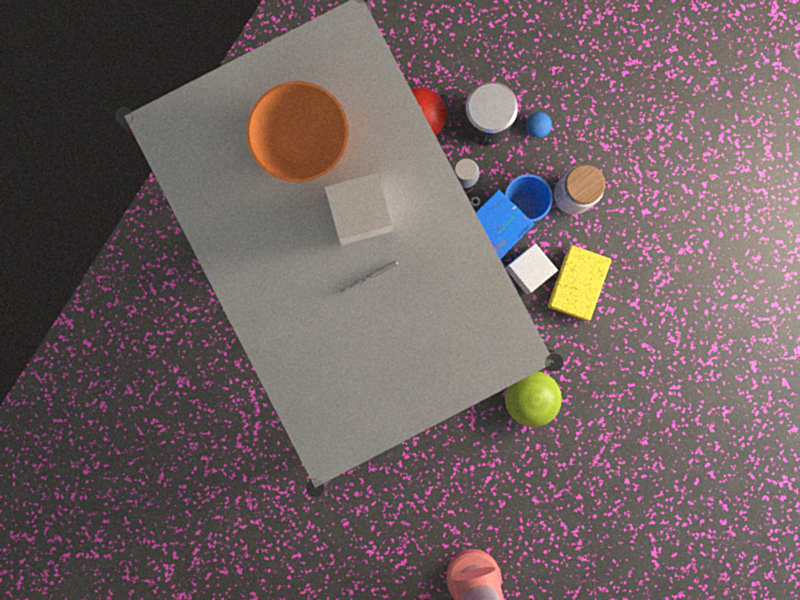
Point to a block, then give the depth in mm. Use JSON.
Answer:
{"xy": [531, 269], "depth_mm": 1632}

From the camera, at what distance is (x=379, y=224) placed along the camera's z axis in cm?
103.0

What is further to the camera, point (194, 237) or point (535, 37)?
point (535, 37)

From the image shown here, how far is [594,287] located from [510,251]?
0.453ft

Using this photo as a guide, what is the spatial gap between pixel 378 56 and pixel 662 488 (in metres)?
0.88

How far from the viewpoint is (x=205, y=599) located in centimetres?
166.0

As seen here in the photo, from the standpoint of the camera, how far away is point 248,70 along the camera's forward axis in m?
1.09

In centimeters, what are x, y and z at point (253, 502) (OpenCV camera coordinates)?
(-22.0, 30.4, 166.7)

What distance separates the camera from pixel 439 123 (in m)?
1.64

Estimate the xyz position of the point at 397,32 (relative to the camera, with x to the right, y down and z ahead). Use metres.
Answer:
(-0.004, -0.410, 1.700)

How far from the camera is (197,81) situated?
1.09 meters

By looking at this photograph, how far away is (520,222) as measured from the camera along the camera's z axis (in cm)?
147.9

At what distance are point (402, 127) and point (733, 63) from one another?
81.9 cm

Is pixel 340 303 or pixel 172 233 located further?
pixel 172 233

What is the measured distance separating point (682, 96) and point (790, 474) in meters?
0.59

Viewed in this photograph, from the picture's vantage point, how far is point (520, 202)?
1.68 m

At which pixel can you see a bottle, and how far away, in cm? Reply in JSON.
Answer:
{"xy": [466, 173], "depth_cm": 159.3}

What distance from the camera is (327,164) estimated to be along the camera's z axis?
1.06 m
